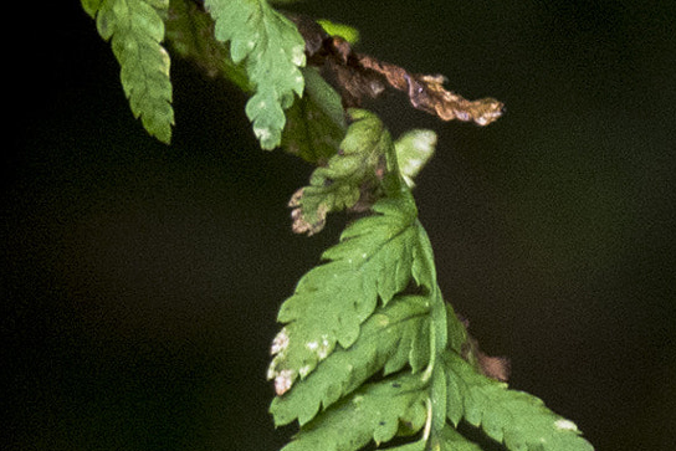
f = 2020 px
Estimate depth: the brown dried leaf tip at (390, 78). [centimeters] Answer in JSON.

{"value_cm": 14.8}

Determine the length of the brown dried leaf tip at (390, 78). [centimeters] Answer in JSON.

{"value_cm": 1.6}

